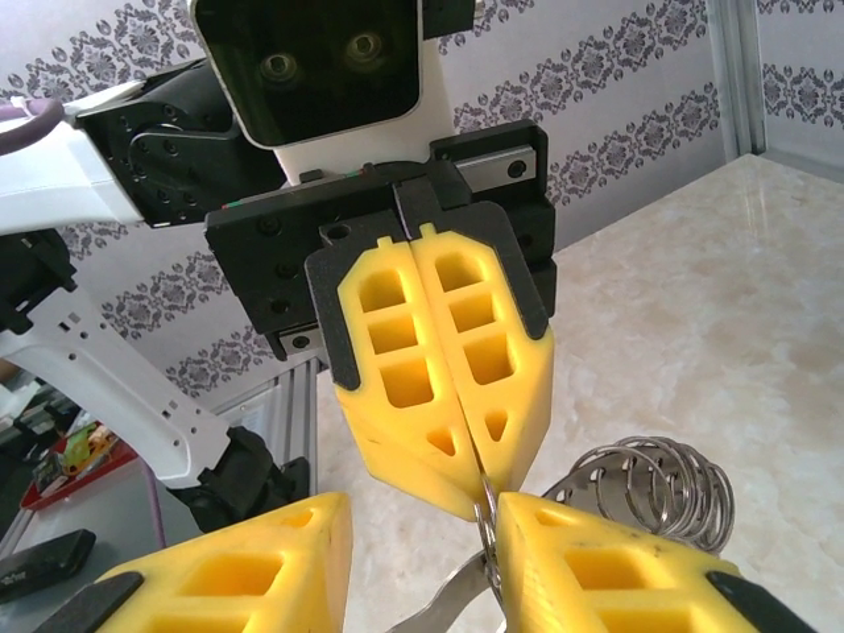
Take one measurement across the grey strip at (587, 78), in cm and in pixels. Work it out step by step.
Physical size: about 6.0 cm
Edge pixels: (575, 53), (595, 93)
Apparent size = sqrt((595 - 575)^2 + (93 - 53)^2) = 45 px
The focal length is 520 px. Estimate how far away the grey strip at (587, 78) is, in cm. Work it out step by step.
Depth = focal length * physical size / apparent size = 520 * 6.0 / 45 = 69.3 cm
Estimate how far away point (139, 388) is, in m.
0.425
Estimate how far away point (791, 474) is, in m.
0.387
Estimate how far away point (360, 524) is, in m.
0.534
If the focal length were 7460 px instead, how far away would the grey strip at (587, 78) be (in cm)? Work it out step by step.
Depth = focal length * physical size / apparent size = 7460 * 6.0 / 45 = 994.7 cm
